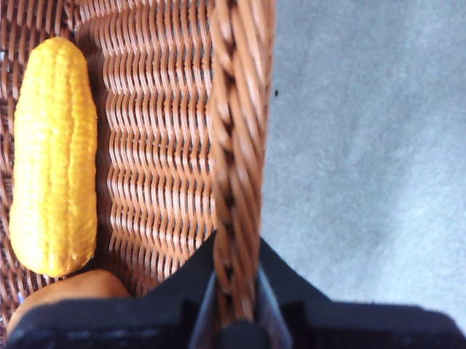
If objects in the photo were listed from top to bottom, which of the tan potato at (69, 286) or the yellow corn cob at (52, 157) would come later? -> the tan potato
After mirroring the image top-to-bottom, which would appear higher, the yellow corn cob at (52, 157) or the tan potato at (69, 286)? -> the tan potato
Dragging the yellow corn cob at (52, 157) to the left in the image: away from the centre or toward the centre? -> away from the centre
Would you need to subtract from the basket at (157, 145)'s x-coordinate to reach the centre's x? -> no
